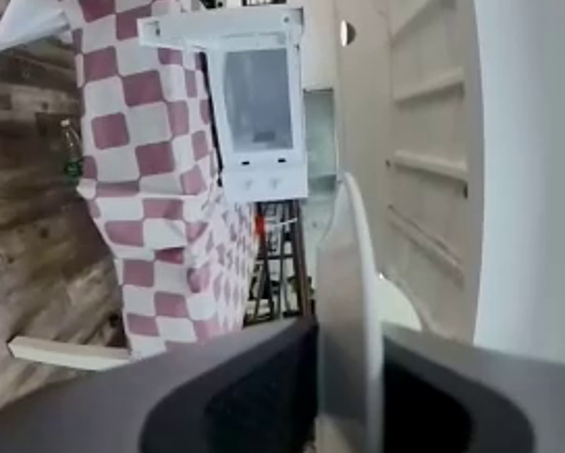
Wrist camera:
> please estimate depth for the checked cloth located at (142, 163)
roughly 26.0 in
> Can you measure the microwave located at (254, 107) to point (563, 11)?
roughly 94.9 in
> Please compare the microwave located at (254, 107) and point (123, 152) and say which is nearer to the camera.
point (123, 152)
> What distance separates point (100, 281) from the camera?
roughly 61.9 in
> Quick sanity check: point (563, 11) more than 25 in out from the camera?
yes
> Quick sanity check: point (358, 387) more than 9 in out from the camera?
no
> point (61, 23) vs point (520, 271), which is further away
point (520, 271)
